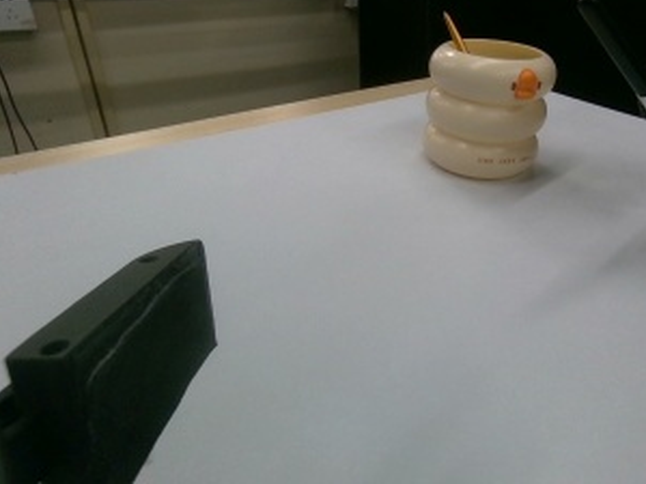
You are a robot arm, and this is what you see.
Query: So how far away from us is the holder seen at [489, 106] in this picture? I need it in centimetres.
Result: About 35.9 centimetres
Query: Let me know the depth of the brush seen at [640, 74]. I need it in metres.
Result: About 0.259 metres
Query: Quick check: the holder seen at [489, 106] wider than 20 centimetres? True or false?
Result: False
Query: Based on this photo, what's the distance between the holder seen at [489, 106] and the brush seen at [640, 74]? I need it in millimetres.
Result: About 118 millimetres
